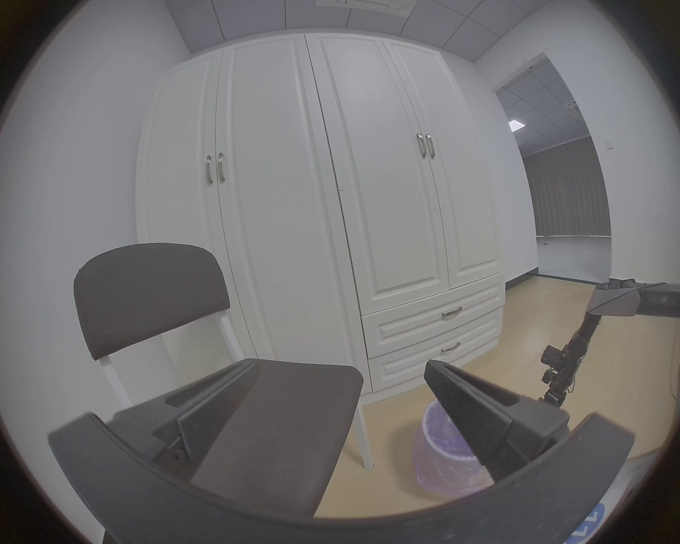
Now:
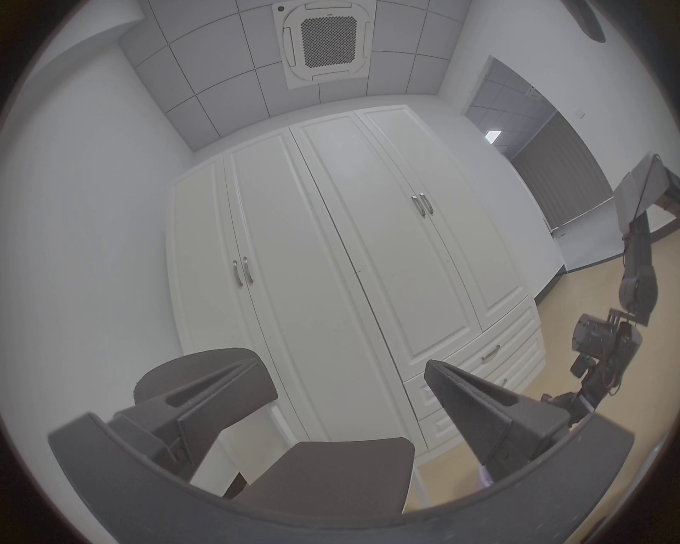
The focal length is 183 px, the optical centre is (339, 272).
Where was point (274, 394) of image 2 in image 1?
[226, 302]
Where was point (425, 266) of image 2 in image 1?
[411, 205]
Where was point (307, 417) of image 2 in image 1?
[259, 334]
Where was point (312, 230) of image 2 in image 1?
[302, 136]
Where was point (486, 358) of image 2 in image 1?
[446, 316]
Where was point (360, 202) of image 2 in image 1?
[361, 122]
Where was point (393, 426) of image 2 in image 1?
[343, 359]
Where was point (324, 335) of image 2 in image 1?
[290, 249]
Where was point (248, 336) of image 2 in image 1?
[209, 239]
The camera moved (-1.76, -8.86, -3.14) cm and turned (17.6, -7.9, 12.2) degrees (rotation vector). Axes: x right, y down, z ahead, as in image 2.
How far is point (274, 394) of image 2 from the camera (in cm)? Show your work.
Same point in image 1: (226, 302)
Lens distortion: too large to triangulate
Depth ≈ 49.3 cm
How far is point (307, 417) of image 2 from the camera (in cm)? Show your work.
Same point in image 1: (259, 334)
Lens distortion: too large to triangulate
Depth ≈ 55.6 cm
